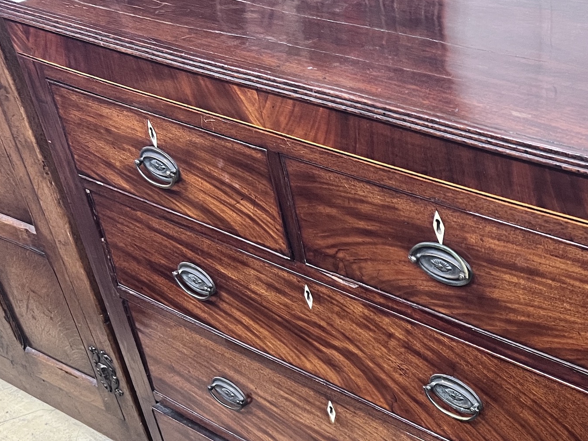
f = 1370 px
### Which is closer: the cupboard door panel @ [34, 300], the brass backplate handle @ [441, 263]?
the brass backplate handle

### What's the real length of the brass backplate handle @ [441, 263], longest dimension?
around 0.09 m

